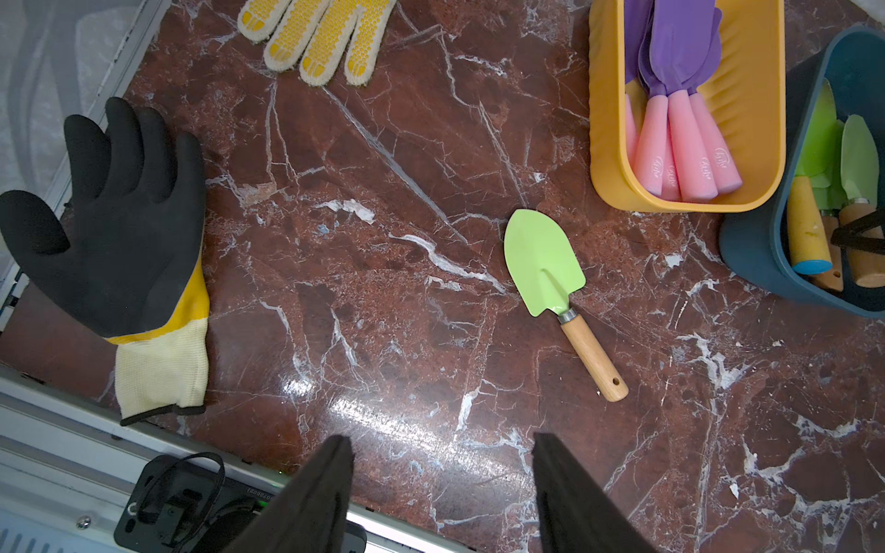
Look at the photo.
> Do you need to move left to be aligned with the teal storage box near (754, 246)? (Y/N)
N
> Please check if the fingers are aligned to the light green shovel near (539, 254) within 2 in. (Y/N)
N
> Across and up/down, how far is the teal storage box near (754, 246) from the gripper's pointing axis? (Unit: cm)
30.4 cm to the right; 2.4 cm down
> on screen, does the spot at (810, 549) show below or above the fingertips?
Below
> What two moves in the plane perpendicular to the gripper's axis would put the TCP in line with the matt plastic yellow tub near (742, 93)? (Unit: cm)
30.3 cm to the right; 10.0 cm up
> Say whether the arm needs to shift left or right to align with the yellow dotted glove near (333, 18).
Left
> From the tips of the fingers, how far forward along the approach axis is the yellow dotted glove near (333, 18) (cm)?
29.7 cm
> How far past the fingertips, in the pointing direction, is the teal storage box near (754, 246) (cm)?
21.7 cm
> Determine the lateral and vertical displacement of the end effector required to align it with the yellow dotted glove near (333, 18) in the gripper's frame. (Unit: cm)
10.0 cm to the left; 15.8 cm up
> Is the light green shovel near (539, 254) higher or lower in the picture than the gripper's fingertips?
Higher
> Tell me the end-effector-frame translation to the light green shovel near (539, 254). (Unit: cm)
10.0 cm to the right; 3.6 cm down; 22.6 cm forward
